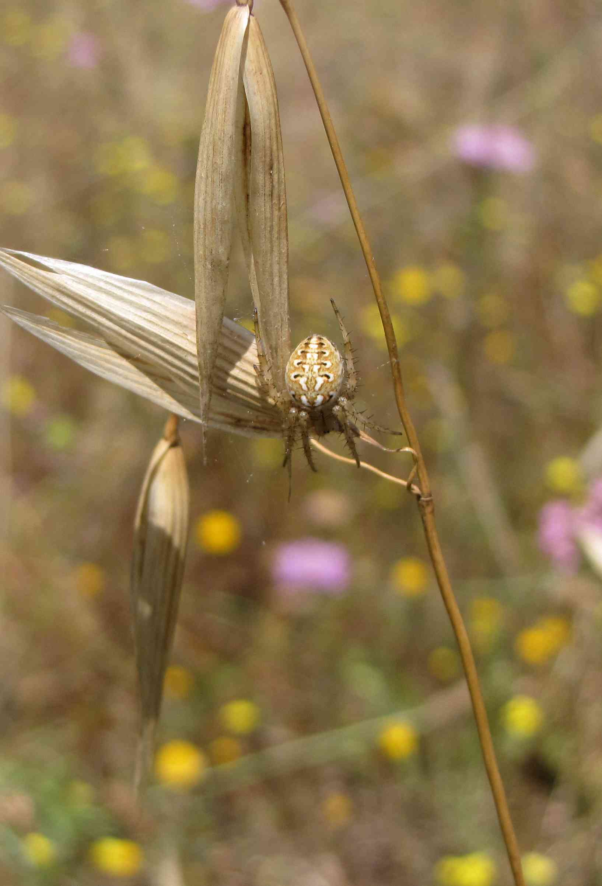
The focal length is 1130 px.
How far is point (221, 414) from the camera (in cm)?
7.2
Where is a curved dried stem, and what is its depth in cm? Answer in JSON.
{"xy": [371, 467], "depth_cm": 7.0}
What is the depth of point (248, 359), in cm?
7.2
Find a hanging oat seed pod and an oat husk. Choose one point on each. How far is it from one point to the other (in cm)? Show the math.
Hanging oat seed pod: pixel (157, 580), depth ≈ 7.9 cm
Oat husk: pixel (215, 197), depth ≈ 6.5 cm
Offset in the image plane ≈ 2.4 cm
Depth offset = 7.9 − 6.5 = 1.4 cm
Total distance = √(offset in the image plane² + depth offset²) = √(2.4² + 1.4²) = 2.8 cm
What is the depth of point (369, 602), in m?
0.19
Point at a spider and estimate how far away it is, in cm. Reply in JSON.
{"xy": [316, 392], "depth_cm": 7.1}
